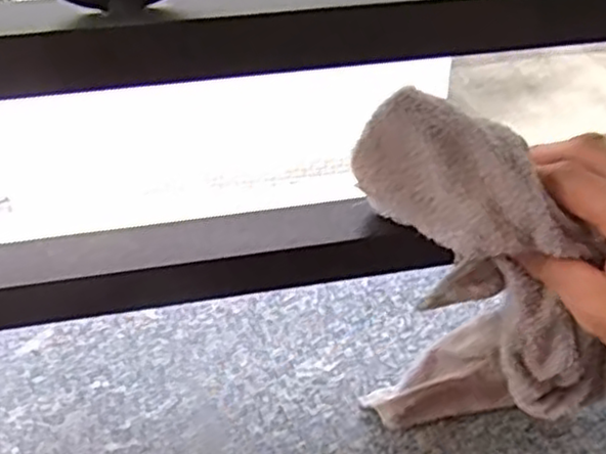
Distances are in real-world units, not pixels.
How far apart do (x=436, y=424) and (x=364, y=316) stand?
107mm

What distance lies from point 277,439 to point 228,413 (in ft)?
0.129

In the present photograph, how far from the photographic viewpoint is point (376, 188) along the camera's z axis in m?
0.392

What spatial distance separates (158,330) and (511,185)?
0.994ft

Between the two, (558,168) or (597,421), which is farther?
(597,421)

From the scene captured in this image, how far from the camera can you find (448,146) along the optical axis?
0.373 metres

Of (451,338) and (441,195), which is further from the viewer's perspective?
(451,338)

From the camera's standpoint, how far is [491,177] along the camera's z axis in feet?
1.197

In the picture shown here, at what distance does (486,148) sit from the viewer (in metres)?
0.368

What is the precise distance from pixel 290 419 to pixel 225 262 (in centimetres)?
14.0

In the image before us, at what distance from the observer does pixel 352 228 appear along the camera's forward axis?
0.423m

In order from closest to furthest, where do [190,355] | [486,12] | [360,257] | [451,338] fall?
[486,12]
[360,257]
[451,338]
[190,355]

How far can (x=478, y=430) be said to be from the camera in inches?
18.97

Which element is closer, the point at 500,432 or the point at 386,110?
the point at 386,110

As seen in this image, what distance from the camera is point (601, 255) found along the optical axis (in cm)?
37.6

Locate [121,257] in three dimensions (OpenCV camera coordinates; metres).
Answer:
(-0.098, 0.016, 0.406)

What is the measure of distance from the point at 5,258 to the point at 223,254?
0.117 meters

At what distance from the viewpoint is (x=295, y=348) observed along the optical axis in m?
0.542

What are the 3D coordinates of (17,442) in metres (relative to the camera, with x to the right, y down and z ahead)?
(-0.183, 0.138, 0.483)

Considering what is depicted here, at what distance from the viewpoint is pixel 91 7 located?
0.327 m

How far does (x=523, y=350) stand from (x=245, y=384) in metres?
0.201

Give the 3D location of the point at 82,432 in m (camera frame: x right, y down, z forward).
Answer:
(-0.144, 0.134, 0.490)

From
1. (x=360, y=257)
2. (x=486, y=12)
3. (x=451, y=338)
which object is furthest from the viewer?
(x=451, y=338)
